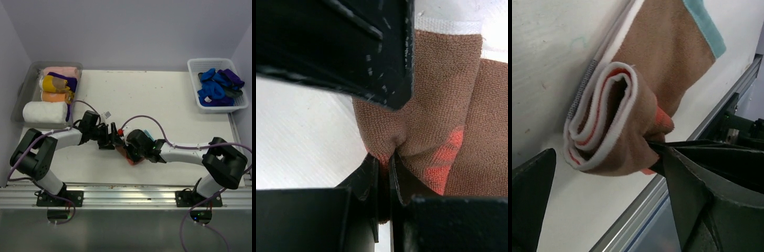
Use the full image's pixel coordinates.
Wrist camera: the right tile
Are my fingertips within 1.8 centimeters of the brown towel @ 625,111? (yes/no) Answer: no
